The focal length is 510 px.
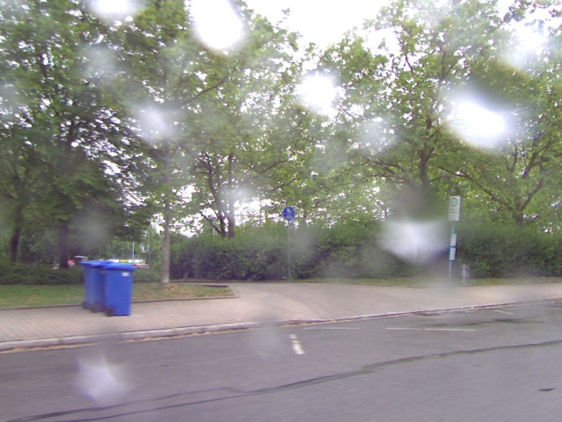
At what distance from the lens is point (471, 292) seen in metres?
17.3

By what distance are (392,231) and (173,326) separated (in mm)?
14877

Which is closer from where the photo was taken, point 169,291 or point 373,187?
point 169,291

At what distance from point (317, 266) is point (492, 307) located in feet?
28.0

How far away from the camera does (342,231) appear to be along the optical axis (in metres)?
21.6

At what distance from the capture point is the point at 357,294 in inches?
603

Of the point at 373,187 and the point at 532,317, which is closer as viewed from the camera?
the point at 532,317

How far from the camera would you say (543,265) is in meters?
27.9

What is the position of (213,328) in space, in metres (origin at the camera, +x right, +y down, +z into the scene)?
(-1.29, 2.15, 9.69)

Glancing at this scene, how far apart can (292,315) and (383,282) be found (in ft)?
26.0

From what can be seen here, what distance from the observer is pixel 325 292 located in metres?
15.4

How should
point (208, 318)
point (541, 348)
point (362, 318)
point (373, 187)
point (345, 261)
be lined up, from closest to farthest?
point (541, 348) < point (208, 318) < point (362, 318) < point (345, 261) < point (373, 187)

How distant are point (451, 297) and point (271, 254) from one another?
8.41 meters

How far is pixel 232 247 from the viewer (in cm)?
2373

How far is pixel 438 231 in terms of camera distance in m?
24.3

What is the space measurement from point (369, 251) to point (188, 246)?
9891mm

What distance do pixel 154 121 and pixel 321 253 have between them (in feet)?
31.8

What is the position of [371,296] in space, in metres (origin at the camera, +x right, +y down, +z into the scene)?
(2.50, 2.32, 14.92)

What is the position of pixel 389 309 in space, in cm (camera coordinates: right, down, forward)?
(262, 234, 1317)

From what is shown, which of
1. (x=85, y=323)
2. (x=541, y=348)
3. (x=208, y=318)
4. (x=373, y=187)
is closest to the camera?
(x=541, y=348)

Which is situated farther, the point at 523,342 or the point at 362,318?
the point at 362,318

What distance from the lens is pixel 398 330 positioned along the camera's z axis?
967 centimetres

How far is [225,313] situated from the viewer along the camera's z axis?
35.3 ft
